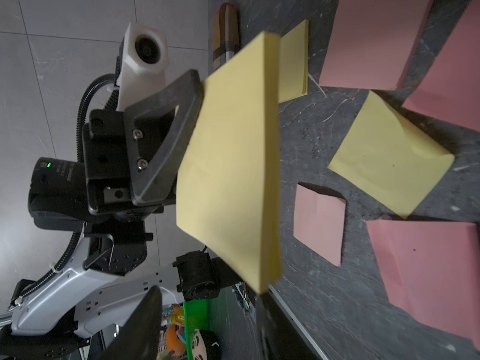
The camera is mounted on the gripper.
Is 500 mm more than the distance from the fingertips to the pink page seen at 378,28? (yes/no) yes
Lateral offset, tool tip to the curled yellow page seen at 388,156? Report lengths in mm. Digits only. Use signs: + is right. 150
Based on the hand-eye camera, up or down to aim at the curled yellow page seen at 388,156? up
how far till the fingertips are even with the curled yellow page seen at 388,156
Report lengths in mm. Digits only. 101
